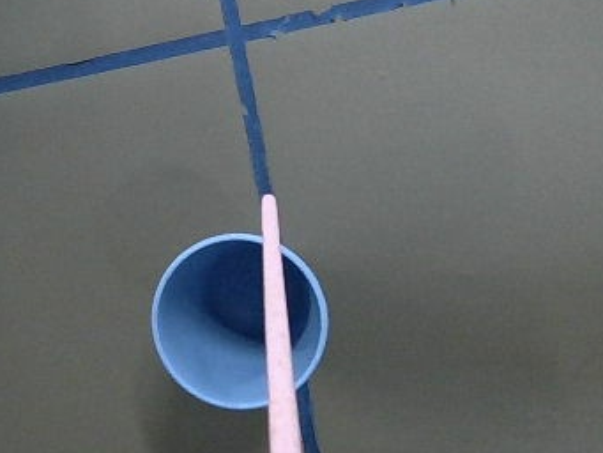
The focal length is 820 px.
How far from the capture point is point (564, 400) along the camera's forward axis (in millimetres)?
492

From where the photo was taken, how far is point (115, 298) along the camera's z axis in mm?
493

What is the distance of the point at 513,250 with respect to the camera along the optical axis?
487mm

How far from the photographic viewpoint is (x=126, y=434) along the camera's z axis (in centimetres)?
49.8

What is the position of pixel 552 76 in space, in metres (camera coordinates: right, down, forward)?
(0.142, -0.085, 0.481)

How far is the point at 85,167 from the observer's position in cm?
48.7

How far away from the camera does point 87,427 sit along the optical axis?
498 mm

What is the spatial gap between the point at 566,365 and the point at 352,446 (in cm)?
13.2

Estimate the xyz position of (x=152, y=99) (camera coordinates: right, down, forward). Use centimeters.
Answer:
(-8.9, -7.6, 48.4)

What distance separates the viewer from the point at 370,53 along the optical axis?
1.578 feet

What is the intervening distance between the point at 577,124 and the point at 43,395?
0.356 metres

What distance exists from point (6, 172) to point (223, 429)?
20.6 cm

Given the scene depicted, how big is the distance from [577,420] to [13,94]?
0.386m

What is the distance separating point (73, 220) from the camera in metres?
0.490

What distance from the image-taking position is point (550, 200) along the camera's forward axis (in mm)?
485

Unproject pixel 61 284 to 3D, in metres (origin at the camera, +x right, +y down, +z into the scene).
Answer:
(-0.148, 0.035, 0.492)

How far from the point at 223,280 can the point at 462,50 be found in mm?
192

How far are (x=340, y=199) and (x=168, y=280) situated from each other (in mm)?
139
